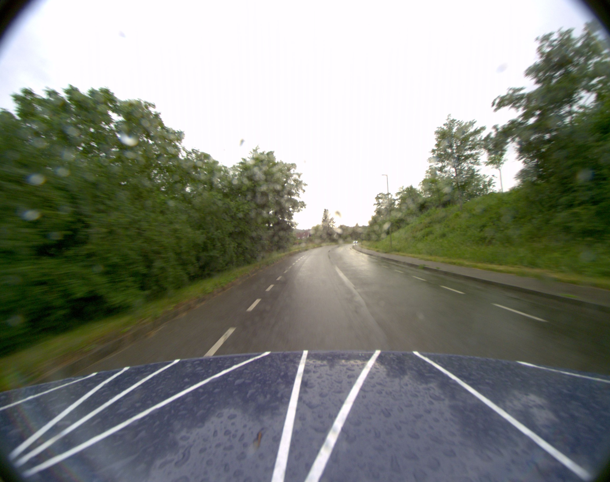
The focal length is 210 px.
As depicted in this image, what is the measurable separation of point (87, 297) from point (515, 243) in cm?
1537

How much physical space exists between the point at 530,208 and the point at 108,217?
18241 mm

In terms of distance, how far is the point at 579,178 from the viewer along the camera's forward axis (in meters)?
8.75

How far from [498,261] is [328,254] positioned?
16733 millimetres

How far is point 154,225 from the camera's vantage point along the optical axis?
6430 millimetres

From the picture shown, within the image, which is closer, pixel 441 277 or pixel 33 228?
pixel 33 228

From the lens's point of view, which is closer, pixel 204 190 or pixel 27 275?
pixel 27 275

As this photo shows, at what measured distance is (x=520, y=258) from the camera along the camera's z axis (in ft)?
29.1

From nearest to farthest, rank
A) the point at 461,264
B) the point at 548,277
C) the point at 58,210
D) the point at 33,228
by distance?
the point at 33,228, the point at 58,210, the point at 548,277, the point at 461,264

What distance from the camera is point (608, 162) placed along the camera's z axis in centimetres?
805

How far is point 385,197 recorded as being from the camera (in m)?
46.0

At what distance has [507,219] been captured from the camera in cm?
1335

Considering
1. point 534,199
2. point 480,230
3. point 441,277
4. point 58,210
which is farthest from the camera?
point 480,230

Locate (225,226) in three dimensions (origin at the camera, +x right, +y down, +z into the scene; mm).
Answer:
(-3534, -724, 9361)

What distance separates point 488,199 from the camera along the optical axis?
19721mm

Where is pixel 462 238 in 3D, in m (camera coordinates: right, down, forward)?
(10.25, -0.32, 14.10)

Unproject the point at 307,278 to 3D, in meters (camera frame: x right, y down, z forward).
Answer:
(0.08, 1.57, 9.66)

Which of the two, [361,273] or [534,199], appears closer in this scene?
[361,273]

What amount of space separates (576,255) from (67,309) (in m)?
13.2

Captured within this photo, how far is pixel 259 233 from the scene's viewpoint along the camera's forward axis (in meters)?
15.9

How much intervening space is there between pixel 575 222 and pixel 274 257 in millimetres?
16900

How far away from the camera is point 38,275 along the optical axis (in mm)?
3563

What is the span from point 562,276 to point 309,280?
8.60 metres
